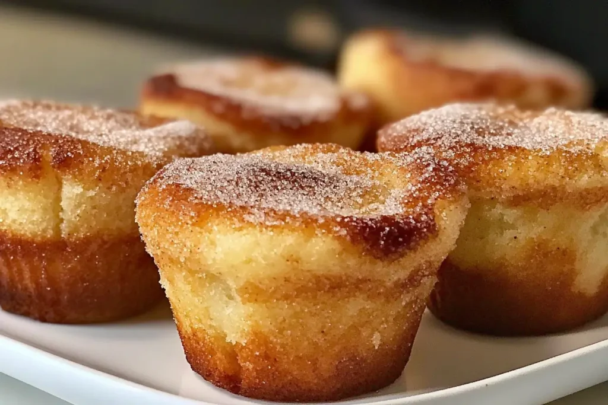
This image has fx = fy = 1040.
1. What's the physical length of the baked pastry at x=456, y=73? [cm] Just the number.
7.0
